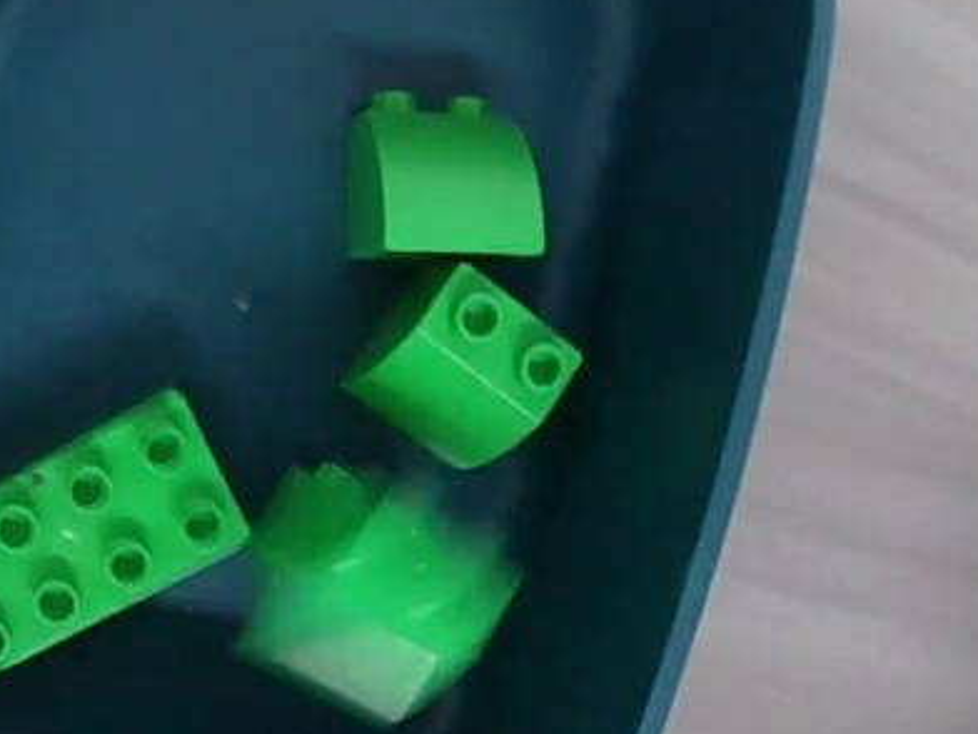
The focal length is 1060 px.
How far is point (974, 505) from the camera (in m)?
0.280
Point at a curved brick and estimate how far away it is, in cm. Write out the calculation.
Location: (445, 185)
Opposite edges: (348, 174), (537, 174)
Size in pixels = 537 - 348 = 189 px
True size: about 3.7 cm
Distance from the camera = focal length * true size / size in pixels = 1060 * 3.7 / 189 = 20.8 cm
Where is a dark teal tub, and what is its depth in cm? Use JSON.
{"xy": [123, 33], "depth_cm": 19.3}
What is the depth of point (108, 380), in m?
0.204
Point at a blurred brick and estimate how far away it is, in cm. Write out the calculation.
Location: (375, 595)
Opposite edges: (318, 689), (422, 487)
Size in pixels = sqrt((422 - 318)^2 + (689 - 487)^2) = 227 px
True size: about 4.5 cm
Distance from the camera = focal length * true size / size in pixels = 1060 * 4.5 / 227 = 21.0 cm
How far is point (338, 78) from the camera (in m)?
0.207
